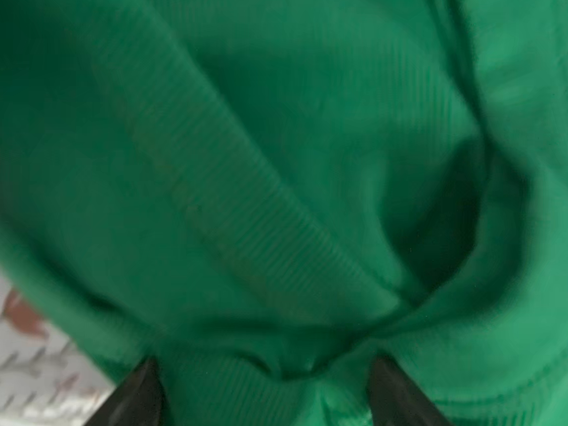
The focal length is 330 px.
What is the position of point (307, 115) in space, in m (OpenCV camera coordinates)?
(0.005, -0.023, 0.081)

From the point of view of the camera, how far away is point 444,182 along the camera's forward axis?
3.62 inches

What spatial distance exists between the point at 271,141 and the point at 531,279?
0.07 m

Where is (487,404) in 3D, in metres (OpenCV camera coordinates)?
(0.053, 0.046, 0.092)

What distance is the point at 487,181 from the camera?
9.0 centimetres

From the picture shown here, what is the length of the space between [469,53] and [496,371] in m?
0.07

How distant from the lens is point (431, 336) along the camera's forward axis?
0.09 metres

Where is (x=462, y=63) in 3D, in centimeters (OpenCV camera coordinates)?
(4.6, -3.6, 8.5)

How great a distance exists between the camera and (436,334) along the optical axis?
0.282 feet

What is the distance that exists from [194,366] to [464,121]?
0.09 meters

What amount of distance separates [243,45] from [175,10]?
17 millimetres

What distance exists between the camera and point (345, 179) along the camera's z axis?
3.44 inches

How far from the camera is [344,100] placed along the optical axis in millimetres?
82

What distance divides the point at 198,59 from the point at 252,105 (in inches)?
0.62

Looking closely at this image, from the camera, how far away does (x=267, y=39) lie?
0.247 ft

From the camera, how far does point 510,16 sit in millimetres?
80

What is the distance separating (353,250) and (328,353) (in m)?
0.03

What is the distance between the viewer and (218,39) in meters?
0.07
